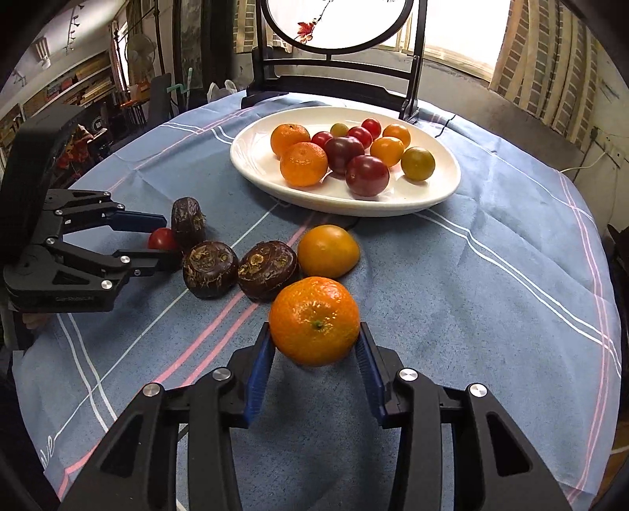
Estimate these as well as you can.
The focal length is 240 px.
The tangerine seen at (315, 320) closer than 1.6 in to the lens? Nope
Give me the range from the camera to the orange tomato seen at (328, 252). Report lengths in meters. 0.147 m
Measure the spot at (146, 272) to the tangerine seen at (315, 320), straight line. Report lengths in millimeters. 125 mm
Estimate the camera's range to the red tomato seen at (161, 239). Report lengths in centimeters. 15.9 cm
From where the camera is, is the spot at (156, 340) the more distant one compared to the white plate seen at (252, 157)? Nope
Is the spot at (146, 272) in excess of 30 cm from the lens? Nope
